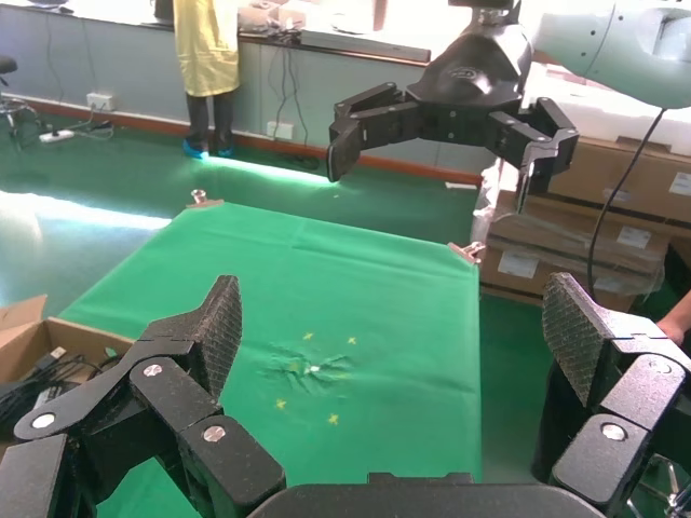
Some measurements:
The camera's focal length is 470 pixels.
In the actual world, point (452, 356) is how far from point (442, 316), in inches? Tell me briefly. Roughly 3.5 inches in a straight line.
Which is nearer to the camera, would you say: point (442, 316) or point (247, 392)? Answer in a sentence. Point (247, 392) sits closer.
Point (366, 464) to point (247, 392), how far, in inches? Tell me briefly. About 6.7 inches apart.
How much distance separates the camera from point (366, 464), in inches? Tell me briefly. 19.8 inches.
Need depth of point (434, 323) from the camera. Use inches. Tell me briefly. Estimated at 28.5 inches.
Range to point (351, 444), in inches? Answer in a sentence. It's roughly 20.6 inches from the lens.
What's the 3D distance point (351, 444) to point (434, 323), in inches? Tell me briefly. About 10.4 inches, straight-line.
